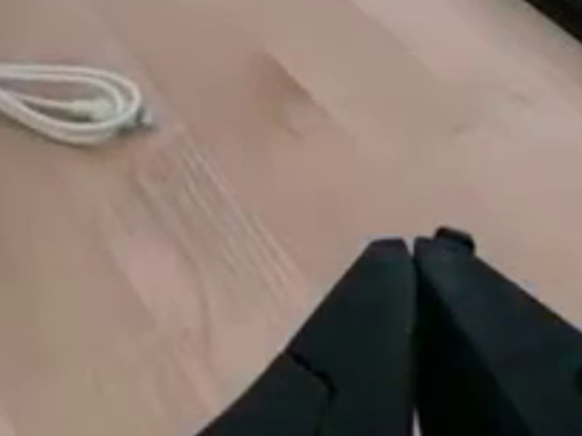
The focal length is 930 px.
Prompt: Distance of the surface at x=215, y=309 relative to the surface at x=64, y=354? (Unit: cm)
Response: 4.5

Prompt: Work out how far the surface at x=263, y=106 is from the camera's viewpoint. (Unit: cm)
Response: 33.8

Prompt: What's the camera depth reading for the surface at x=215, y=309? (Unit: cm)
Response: 28.0

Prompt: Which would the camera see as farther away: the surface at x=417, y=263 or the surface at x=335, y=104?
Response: surface at x=335, y=104

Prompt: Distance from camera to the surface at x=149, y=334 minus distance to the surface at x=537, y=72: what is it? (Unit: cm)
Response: -8.0

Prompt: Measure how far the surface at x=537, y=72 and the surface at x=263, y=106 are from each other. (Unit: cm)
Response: 10.9

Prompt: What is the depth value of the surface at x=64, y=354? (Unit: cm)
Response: 26.9

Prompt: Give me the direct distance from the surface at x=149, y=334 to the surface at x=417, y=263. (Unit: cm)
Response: 18.8

